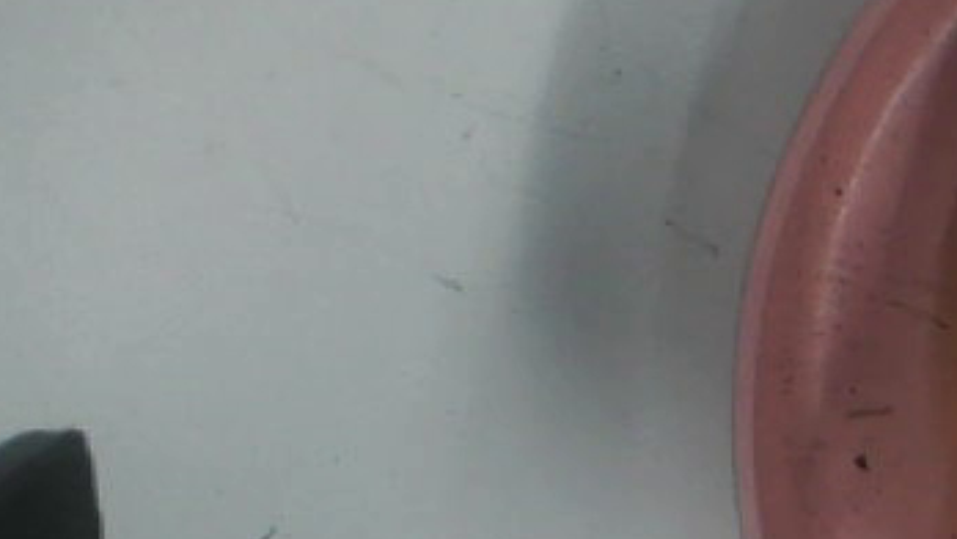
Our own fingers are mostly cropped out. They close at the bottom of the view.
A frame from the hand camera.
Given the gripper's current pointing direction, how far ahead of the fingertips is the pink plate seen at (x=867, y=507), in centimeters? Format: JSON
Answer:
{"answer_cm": 9.6}
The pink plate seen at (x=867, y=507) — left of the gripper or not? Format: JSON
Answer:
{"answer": false}
